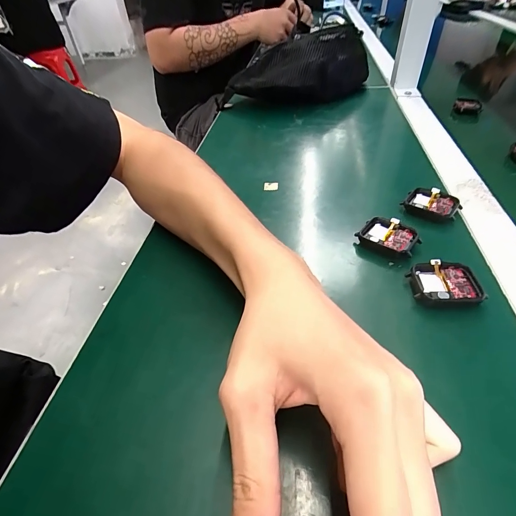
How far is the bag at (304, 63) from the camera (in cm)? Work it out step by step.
Edge pixels: (221, 100), (368, 63)
Actual size ≈ 26.4 cm
Size in pixels = √((368 - 221)² + (100 - 63)²) = 152 px
Focal length ≈ 320 px
Distance from the camera = focal length · actual size / size in pixels = 320 · 26.4 / 152 = 55.6 cm
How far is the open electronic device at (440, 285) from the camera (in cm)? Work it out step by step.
Edge pixels: (409, 286), (480, 284)
Actual size ≈ 5.2 cm
Size in pixels = √((480 - 409)² + (286 - 284)²) = 71 px
Distance from the camera = focal length · actual size / size in pixels = 320 · 5.2 / 71 = 23.4 cm
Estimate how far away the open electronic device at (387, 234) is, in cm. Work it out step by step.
Edge pixels: (355, 232), (410, 256)
Actual size ≈ 5.2 cm
Size in pixels = √((410 - 355)² + (256 - 232)²) = 60 px
Distance from the camera = focal length · actual size / size in pixels = 320 · 5.2 / 60 = 27.7 cm
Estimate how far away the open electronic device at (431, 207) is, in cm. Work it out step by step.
Edge pixels: (408, 193), (460, 209)
Actual size ≈ 5.3 cm
Size in pixels = √((460 - 408)² + (209 - 193)²) = 54 px
Distance from the camera = focal length · actual size / size in pixels = 320 · 5.3 / 54 = 31.4 cm
